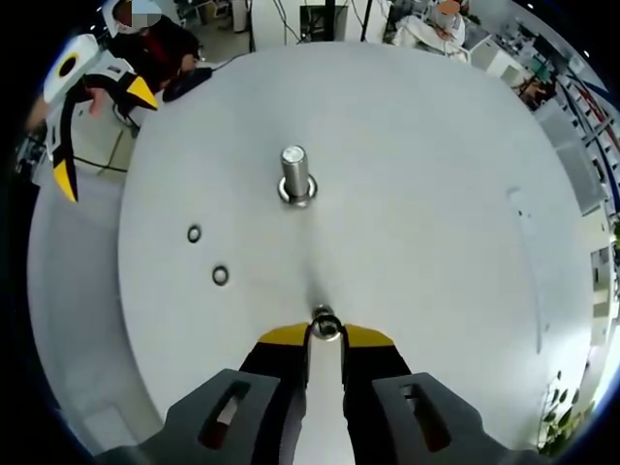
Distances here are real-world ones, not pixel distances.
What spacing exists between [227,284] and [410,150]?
253mm

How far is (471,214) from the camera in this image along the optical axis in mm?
200

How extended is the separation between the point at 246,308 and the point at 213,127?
0.774 ft

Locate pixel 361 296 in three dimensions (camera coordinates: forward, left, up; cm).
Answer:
(17.6, -3.9, -5.4)

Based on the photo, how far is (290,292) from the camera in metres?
0.176

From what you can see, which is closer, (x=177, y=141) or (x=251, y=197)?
(x=251, y=197)

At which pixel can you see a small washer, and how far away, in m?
(326, 326), 0.125 m

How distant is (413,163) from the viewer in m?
0.215

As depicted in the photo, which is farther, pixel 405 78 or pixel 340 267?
pixel 405 78

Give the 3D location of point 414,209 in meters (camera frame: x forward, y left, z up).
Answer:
(0.199, -0.101, 0.028)

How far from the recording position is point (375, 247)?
188 millimetres

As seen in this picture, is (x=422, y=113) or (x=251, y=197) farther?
(x=422, y=113)

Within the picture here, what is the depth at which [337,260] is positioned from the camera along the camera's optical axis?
184mm

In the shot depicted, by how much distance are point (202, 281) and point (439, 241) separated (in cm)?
24.4

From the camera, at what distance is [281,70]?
26.6 centimetres

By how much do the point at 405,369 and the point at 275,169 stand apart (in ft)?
0.679

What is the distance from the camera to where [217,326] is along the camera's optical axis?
0.165 meters

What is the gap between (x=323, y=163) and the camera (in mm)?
211
